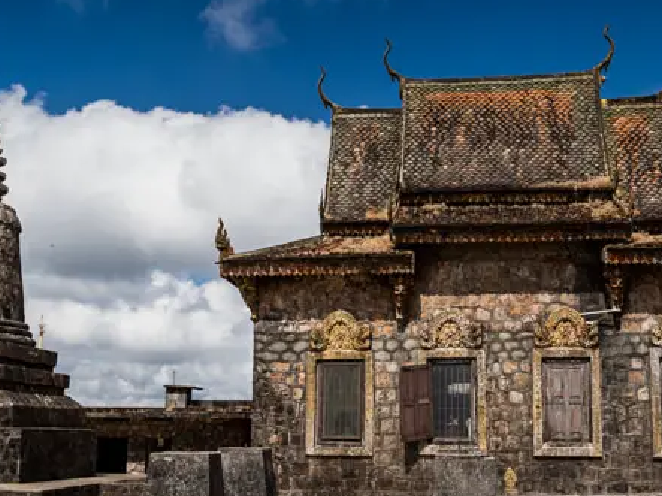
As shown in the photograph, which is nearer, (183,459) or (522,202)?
(183,459)

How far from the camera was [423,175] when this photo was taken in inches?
664

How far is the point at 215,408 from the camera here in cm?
2058

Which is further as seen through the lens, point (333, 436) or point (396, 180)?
point (396, 180)

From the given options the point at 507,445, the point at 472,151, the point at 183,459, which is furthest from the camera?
the point at 472,151

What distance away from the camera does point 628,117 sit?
1897 centimetres

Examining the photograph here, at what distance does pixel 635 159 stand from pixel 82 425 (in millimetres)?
12554

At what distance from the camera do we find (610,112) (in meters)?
19.1

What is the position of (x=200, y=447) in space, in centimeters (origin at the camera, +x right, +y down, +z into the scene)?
(-305, 471, 1996)

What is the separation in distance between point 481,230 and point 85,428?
28.4 feet

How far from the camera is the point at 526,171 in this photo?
16640 mm

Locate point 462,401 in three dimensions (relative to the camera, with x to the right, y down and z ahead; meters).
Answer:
(2.33, 2.70, 14.84)

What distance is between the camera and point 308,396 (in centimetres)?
1517

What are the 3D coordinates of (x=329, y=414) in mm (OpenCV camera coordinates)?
(-19, 2989, 15137)

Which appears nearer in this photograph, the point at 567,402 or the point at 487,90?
the point at 567,402

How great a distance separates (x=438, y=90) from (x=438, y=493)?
13961 millimetres

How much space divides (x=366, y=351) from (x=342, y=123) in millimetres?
6420

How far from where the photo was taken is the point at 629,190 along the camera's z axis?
17.1m

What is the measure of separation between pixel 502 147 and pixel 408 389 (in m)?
5.66

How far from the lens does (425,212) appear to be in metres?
16.1

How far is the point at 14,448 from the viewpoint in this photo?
46.9ft

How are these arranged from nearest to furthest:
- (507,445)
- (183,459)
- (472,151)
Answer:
(183,459)
(507,445)
(472,151)

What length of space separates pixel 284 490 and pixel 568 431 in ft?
16.7
